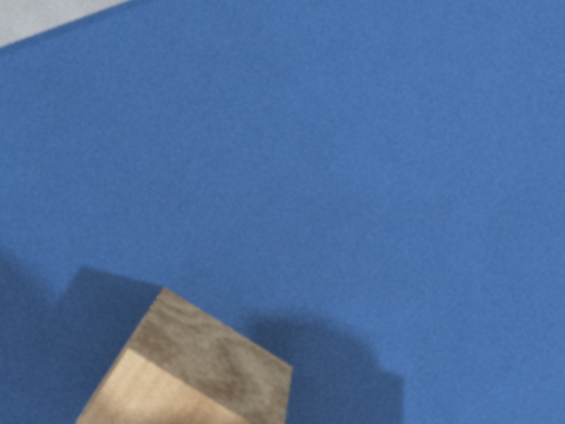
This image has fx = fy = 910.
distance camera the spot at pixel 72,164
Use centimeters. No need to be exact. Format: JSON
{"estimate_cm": 20}
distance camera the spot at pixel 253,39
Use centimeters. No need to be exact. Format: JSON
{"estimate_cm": 19}
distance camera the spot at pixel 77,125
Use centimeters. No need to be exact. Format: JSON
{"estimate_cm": 20}
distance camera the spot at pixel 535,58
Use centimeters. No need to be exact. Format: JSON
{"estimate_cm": 19}
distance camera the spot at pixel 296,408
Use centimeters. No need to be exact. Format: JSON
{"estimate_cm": 21}
